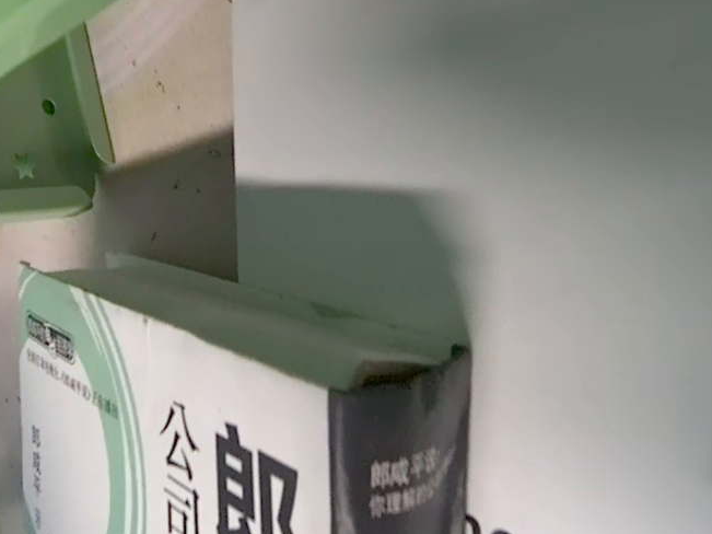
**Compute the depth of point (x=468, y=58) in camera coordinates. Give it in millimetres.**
The camera's distance to point (x=468, y=58) comes out to 150mm.

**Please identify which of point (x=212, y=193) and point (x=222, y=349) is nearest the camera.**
In this photo, of point (x=212, y=193) and point (x=222, y=349), the one closer to the camera is point (x=222, y=349).

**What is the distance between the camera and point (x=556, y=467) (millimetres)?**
The distance from the camera to point (x=556, y=467) is 145mm.

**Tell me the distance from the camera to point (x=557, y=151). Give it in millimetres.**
The photo places point (x=557, y=151) at a depth of 141mm.

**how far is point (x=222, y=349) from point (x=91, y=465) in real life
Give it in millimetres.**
Going straight from point (x=91, y=465) to point (x=222, y=349) covers 84mm.

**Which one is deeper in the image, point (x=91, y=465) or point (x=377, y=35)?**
When point (x=377, y=35) and point (x=91, y=465) are compared by camera distance, the farther is point (x=91, y=465).

